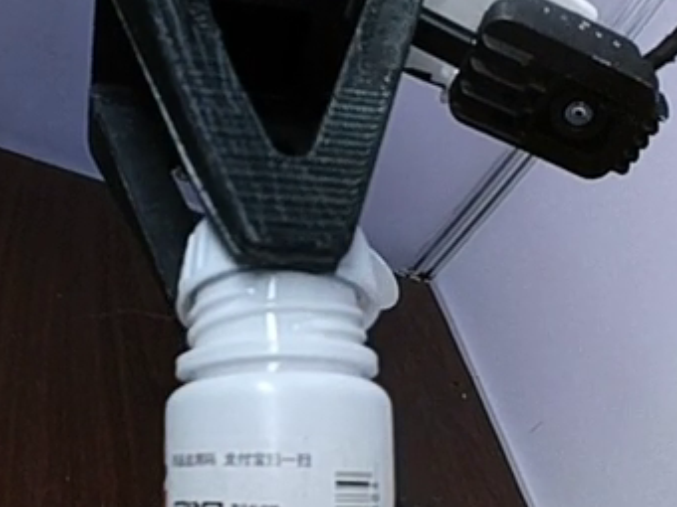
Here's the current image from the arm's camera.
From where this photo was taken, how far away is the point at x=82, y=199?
25.7 in
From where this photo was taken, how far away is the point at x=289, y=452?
3.2 in
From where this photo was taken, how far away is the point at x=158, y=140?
5.4 in
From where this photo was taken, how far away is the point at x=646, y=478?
25.6 in
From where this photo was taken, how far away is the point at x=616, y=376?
28.2 in
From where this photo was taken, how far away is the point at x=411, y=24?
4.3 in
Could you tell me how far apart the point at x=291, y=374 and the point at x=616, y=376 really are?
28.3 in
